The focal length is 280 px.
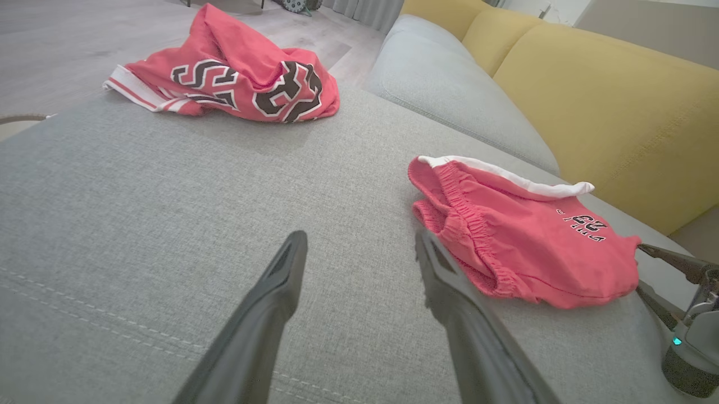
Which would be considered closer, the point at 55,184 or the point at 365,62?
the point at 55,184

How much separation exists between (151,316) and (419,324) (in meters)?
0.167

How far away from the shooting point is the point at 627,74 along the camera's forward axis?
2.227ft

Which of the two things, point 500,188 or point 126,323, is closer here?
point 126,323

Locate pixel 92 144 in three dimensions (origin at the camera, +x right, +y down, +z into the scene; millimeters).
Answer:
(-206, -54, 203)

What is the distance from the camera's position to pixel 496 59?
151.9 centimetres

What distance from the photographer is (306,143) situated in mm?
278

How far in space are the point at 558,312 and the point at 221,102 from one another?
35.8 centimetres

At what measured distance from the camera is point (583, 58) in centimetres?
85.5

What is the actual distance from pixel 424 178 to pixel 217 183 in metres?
0.175

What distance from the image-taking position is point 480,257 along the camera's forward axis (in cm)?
21.8

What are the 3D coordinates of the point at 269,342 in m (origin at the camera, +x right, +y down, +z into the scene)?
(-0.022, 0.032, 0.068)

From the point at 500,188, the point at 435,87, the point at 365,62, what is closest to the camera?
the point at 500,188

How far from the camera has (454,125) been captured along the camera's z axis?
0.655 metres

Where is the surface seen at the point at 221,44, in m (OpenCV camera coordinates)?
(-0.121, -0.150, 0.235)

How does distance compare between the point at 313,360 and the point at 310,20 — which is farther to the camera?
the point at 310,20

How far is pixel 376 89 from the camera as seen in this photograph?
2.213ft

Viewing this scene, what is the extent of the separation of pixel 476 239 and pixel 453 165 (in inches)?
2.62

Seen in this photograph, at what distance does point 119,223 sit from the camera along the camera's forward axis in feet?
0.563

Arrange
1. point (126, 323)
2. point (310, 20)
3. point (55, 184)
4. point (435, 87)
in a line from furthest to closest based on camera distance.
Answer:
1. point (310, 20)
2. point (435, 87)
3. point (55, 184)
4. point (126, 323)

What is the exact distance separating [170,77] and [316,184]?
161 millimetres

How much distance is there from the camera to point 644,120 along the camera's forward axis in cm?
58.9

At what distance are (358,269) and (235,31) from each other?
0.240 m
